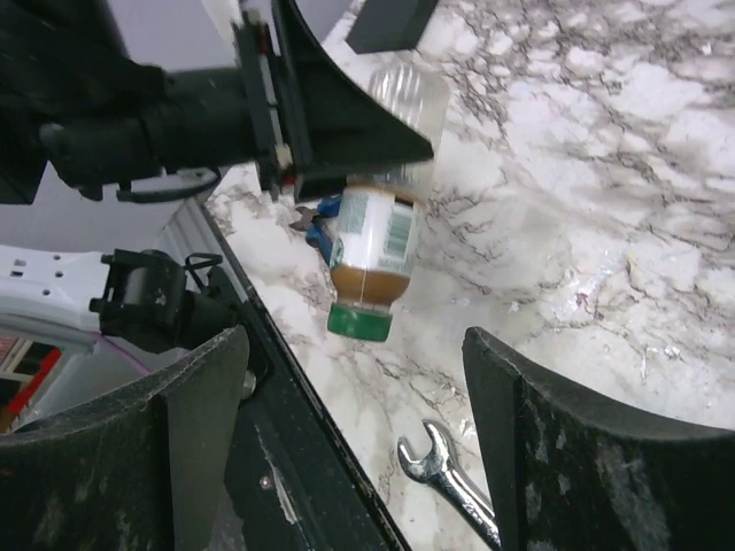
[request] Is the pixel column number of the marble located at 578,230 lower than that of the image's centre column?
[reply] no
[request] If a scanner swept across the photo starting from its left edge, which would it reach first, the marble located at 578,230 or the bottle located at 381,209?
[reply] the bottle
